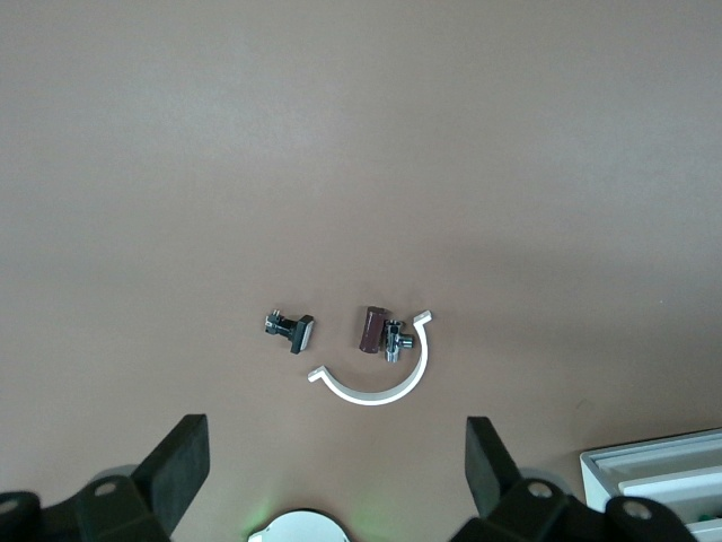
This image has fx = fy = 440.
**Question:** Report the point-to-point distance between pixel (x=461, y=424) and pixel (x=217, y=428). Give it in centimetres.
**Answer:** 37.6cm

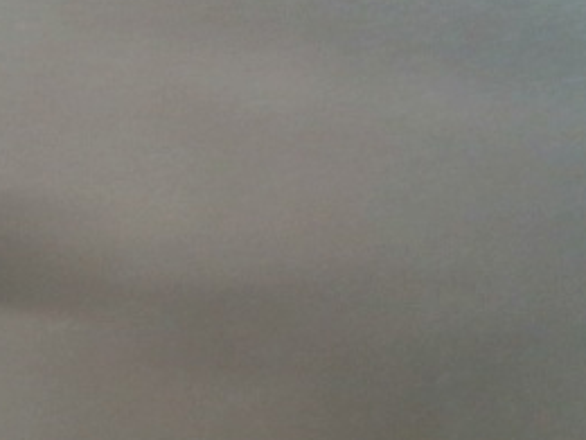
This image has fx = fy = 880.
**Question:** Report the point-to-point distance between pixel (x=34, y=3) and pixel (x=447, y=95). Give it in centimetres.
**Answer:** 11.2cm

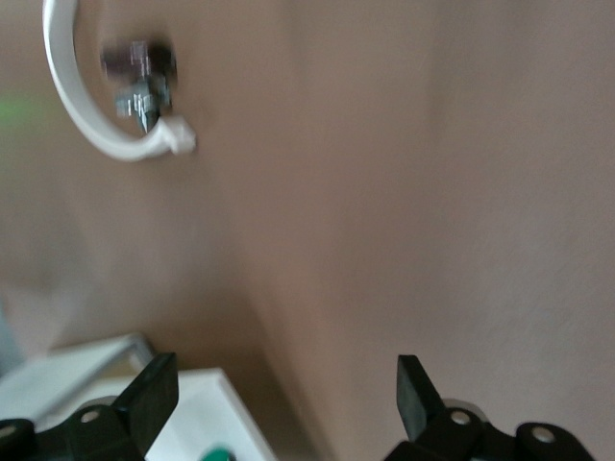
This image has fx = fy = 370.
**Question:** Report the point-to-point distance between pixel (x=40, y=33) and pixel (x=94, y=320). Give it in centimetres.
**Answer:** 39.7cm

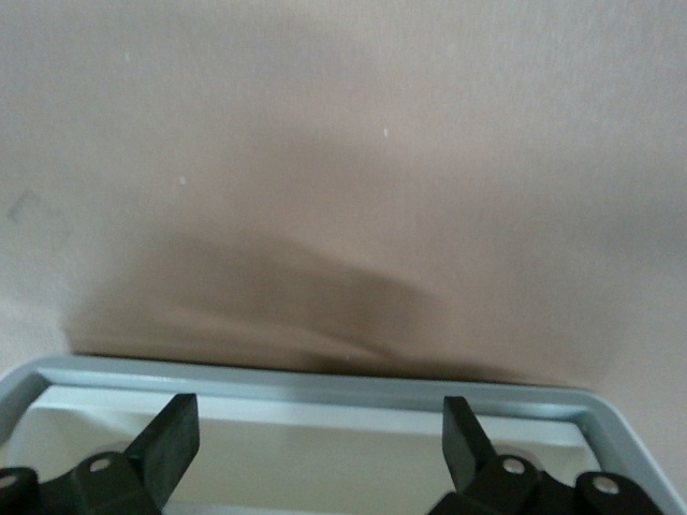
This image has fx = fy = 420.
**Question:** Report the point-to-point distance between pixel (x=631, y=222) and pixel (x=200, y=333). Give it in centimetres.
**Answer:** 18.8cm

